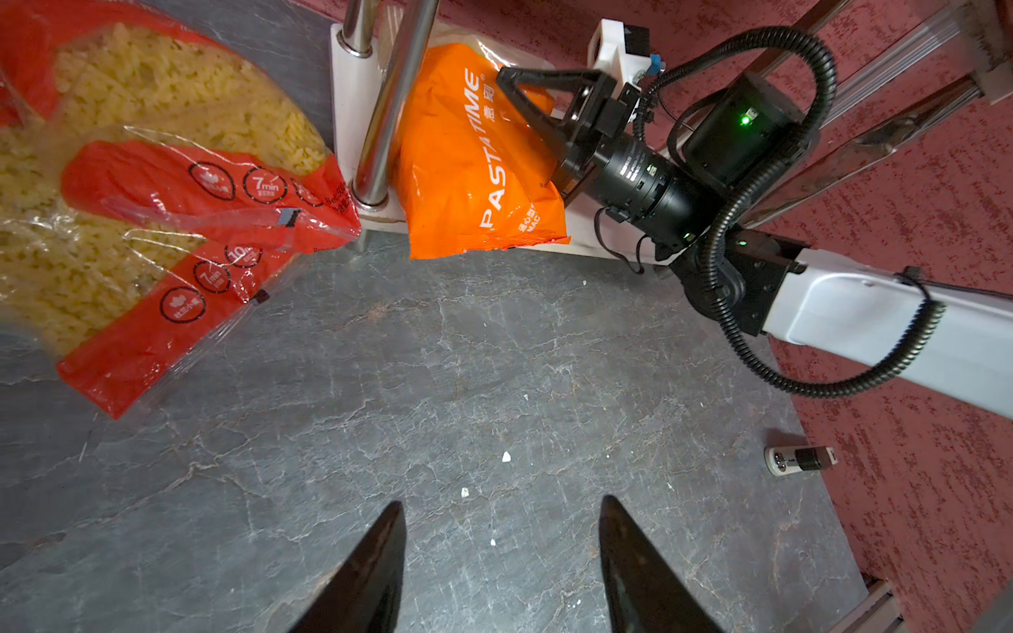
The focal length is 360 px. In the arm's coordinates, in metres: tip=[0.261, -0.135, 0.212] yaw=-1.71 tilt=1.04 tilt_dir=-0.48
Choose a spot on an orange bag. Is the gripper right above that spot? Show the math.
Orange bag: pixel (476, 190)
Where the gripper would land: (357, 517)
Gap right in the image ≈ 0.025 m
Gap up in the image ≈ 0.190 m
Image right, in the arm's axes = (cos(yaw), sin(yaw)) = (cos(-1.71), sin(-1.71)) = (-0.139, -0.990)
Image up, in the arm's axes = (-sin(yaw), cos(yaw)) = (0.990, -0.139)
Move = gap right × image right + gap up × image up = 0.025 × (-0.139, -0.990) + 0.190 × (0.990, -0.139) = (0.185, -0.051) m
Goal = tip + move = (0.261, -0.135) + (0.185, -0.051) = (0.446, -0.186) m
Length of the move = √(0.185² + (-0.051)²) = 0.192 m
Lined up (within 0.02 m)? 0.192 ≥ 0.02, so no
